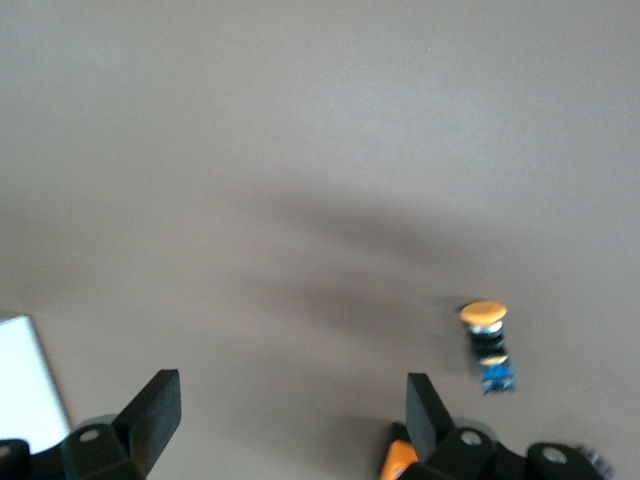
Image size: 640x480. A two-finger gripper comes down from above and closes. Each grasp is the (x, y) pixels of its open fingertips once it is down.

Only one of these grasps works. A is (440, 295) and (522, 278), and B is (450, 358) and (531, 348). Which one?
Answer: B

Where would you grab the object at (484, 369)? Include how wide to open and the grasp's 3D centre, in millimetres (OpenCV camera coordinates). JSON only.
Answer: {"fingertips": [[460, 351], [518, 344]], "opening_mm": 54, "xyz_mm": [162, 104, 374]}

